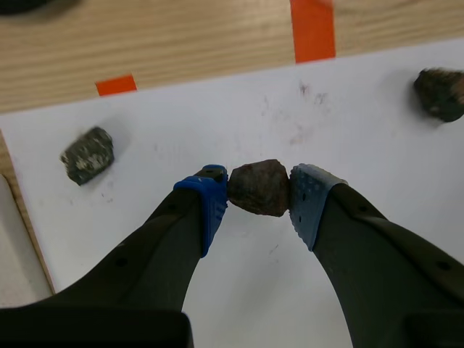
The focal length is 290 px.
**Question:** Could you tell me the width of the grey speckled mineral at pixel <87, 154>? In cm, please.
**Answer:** 2 centimetres

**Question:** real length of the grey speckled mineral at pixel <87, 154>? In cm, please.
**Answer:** 3 centimetres

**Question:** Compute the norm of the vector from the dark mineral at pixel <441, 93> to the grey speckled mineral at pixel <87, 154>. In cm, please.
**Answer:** 17 centimetres

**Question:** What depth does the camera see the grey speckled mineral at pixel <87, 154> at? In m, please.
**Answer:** 0.14 metres

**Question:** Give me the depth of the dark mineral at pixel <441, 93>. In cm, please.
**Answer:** 13 centimetres

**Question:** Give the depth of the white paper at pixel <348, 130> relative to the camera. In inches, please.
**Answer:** 6 inches

